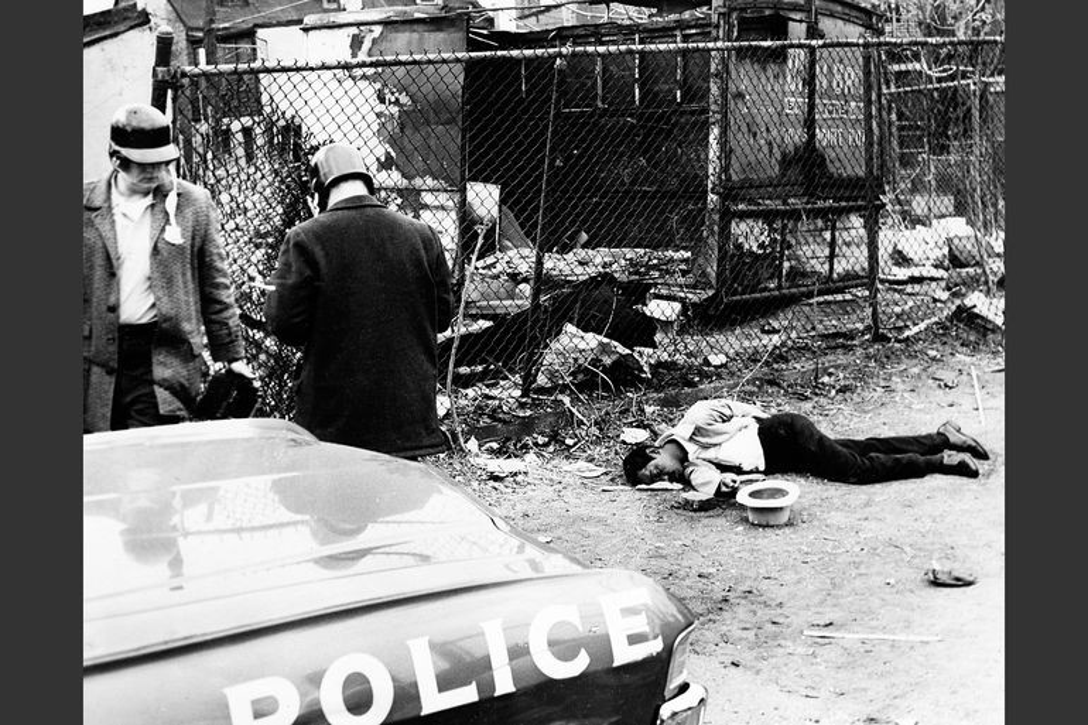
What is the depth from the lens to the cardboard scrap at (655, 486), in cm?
666.0
